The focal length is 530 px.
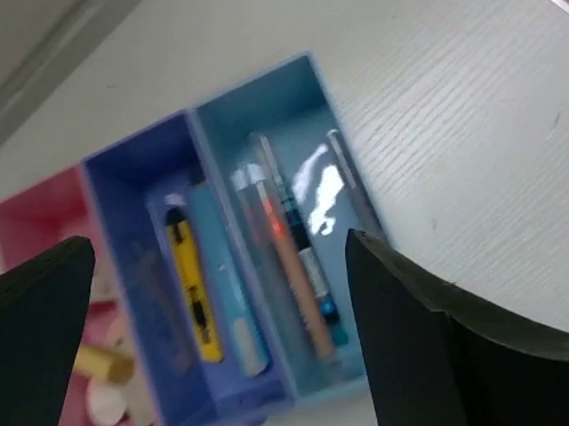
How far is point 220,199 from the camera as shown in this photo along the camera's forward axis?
0.281 meters

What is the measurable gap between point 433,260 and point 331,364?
8.6 cm

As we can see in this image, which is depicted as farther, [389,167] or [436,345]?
[389,167]

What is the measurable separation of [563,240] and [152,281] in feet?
0.787

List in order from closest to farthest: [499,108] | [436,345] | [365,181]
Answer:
[436,345] → [365,181] → [499,108]

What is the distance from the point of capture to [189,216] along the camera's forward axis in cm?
35.4

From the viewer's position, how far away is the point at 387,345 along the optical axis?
0.115m

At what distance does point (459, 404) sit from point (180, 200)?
29.6cm

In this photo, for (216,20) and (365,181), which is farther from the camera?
(216,20)

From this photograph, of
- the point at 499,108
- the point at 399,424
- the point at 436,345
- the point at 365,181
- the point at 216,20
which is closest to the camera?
the point at 436,345

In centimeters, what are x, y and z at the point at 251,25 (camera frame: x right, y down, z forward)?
(-2.4, -13.2, 36.3)

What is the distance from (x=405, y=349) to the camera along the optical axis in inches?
4.03

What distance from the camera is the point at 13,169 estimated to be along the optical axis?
1.305ft

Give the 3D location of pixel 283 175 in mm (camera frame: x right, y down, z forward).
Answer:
(-1, -25, 343)

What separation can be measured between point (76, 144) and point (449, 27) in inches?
10.82

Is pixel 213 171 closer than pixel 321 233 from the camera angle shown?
Yes

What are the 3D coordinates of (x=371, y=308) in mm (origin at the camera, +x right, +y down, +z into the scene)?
(20, 22, 128)

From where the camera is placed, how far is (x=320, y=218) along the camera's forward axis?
13.20 inches

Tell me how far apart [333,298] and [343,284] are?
0.011m

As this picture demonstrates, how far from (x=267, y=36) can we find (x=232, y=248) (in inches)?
5.83

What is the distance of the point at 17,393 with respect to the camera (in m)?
0.097

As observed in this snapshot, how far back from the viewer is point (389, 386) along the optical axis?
0.114 m

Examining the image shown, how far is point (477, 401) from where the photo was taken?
2.89 inches
